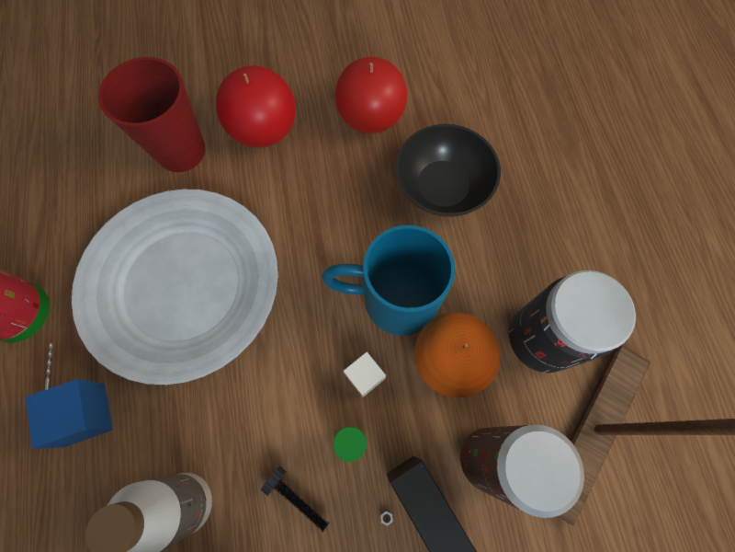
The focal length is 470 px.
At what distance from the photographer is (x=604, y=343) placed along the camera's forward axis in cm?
33.4

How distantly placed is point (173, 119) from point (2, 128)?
25.2 cm

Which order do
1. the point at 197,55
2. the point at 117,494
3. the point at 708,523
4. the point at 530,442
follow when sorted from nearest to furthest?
the point at 530,442 < the point at 117,494 < the point at 708,523 < the point at 197,55

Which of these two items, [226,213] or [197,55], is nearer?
[226,213]

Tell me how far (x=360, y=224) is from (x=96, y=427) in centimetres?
29.9

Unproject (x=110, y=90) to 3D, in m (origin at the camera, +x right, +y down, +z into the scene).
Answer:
(-0.236, -0.170, 0.434)

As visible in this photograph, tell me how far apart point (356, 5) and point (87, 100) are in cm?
33.5

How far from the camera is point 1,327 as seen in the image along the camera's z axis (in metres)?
0.41

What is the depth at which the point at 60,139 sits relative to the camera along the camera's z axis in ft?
1.71

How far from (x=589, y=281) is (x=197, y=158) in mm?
398

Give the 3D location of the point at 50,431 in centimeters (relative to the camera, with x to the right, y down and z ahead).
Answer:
(-25.7, 12.6, 38.1)

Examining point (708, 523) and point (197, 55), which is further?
point (197, 55)

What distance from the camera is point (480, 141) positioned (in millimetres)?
480

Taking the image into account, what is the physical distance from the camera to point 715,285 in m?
0.46

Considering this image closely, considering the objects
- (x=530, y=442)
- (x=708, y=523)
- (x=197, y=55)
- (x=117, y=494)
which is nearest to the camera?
(x=530, y=442)

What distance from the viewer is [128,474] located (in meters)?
0.41

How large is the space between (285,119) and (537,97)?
286 millimetres

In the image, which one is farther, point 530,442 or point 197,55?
point 197,55

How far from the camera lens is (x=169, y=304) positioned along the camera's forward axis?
1.492ft

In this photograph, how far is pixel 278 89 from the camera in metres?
0.46

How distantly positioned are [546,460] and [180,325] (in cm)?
33.5

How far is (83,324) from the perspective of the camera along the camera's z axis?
0.43 meters

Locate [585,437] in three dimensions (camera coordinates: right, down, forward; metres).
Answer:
(0.188, 0.139, 0.407)
